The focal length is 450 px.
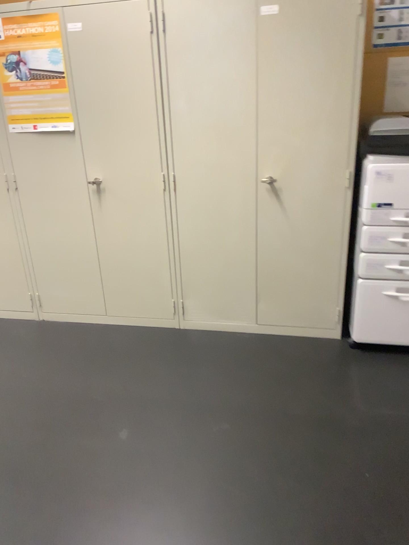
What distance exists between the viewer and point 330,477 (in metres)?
1.74

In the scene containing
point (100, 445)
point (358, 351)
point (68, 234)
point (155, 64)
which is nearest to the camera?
point (100, 445)

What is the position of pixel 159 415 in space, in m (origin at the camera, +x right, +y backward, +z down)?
(-0.21, -2.12, 0.70)

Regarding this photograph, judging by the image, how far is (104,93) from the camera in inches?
97.4

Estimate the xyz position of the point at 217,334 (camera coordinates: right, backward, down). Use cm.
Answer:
(9, -283, 43)

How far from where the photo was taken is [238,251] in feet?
8.73

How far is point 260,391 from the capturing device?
2.25 metres

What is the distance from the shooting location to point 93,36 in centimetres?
238

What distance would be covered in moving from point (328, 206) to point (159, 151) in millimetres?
981

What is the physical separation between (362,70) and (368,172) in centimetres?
76

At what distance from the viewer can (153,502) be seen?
1.66 m

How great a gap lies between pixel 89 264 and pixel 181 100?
117 centimetres

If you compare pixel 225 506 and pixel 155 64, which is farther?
pixel 155 64

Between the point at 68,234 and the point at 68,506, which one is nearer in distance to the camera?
the point at 68,506

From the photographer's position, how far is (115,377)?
2418 millimetres

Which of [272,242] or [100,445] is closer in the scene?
[100,445]

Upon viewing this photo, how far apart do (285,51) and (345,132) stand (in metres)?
0.50

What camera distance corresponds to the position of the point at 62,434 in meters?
2.02

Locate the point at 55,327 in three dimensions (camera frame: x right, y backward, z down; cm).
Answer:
(-99, -300, 41)

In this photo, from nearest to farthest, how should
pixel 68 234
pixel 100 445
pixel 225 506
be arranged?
1. pixel 225 506
2. pixel 100 445
3. pixel 68 234

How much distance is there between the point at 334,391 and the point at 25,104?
2309mm

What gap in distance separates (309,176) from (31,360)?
6.17ft

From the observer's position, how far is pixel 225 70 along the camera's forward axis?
7.57 feet
